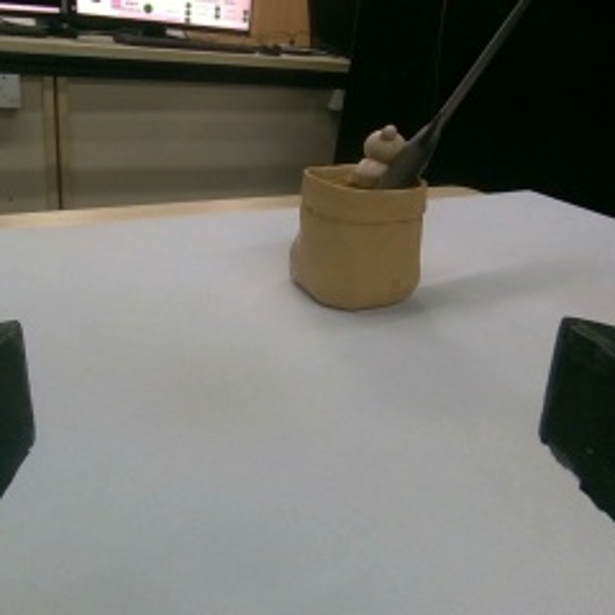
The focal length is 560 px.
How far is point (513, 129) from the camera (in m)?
1.152
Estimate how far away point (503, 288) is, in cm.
40.6
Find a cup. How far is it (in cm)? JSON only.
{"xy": [357, 244], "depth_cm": 32.8}
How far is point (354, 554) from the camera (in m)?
0.188
